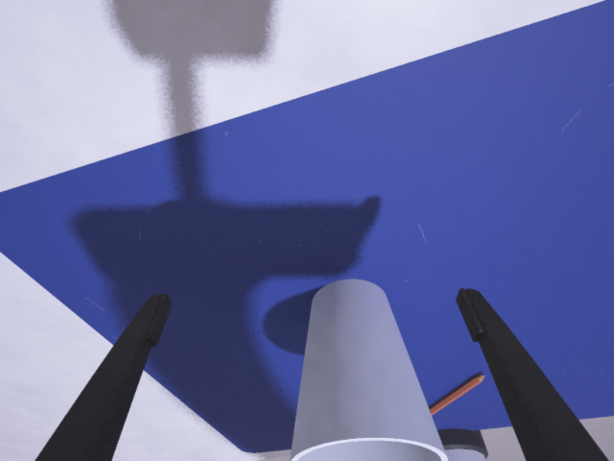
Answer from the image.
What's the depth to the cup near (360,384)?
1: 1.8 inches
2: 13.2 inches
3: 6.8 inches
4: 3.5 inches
3
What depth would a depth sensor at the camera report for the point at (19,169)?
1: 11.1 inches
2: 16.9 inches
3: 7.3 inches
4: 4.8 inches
3
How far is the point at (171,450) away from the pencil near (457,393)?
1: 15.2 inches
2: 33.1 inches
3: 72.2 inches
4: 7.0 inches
1
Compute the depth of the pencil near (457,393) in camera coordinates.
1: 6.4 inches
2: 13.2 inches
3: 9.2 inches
2
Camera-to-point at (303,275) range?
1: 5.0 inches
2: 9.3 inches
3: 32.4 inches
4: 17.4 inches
2
